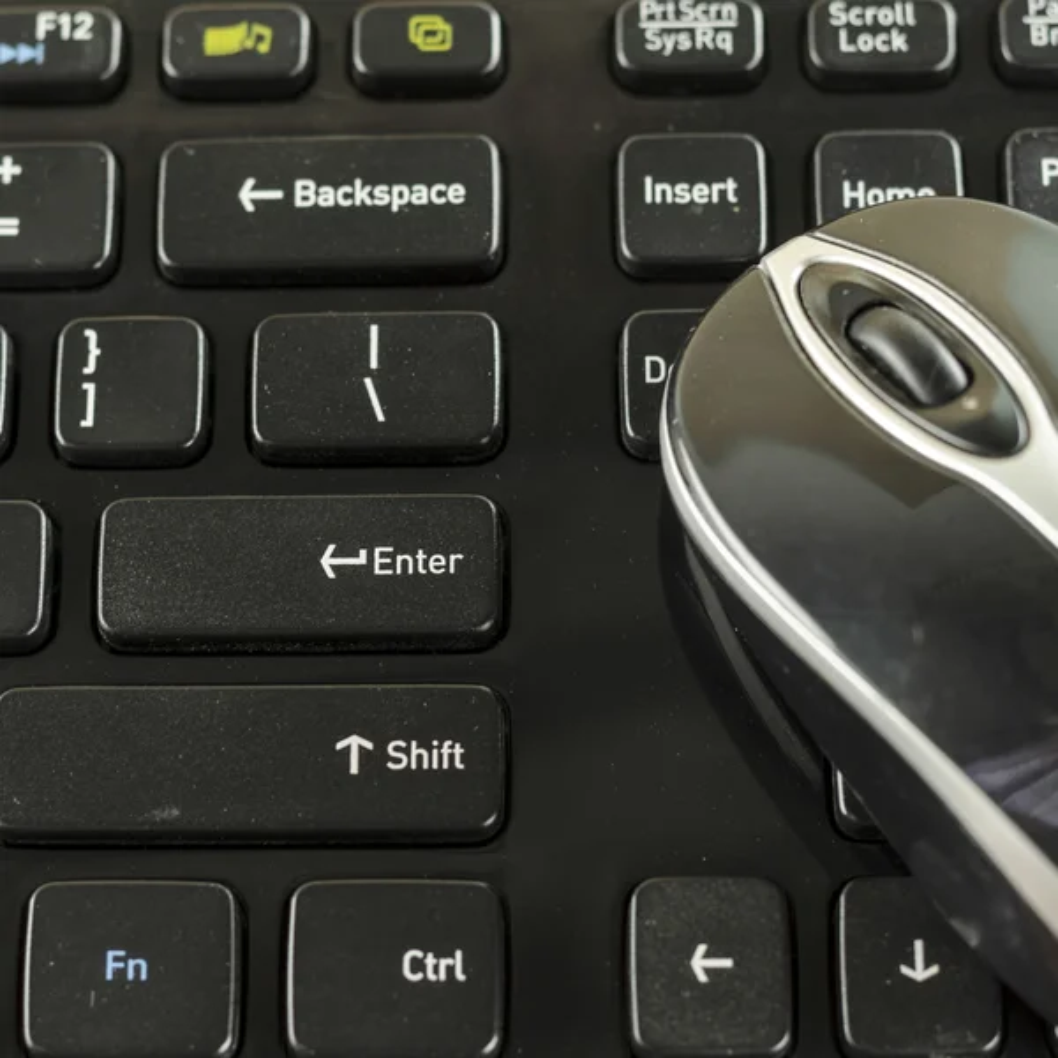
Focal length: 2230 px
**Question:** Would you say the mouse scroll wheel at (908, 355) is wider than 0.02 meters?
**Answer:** nope

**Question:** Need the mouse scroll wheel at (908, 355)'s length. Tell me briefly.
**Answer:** About 0.013 meters.

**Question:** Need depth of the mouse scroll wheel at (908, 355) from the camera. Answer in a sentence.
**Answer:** It's roughly 0.210 meters from the lens.

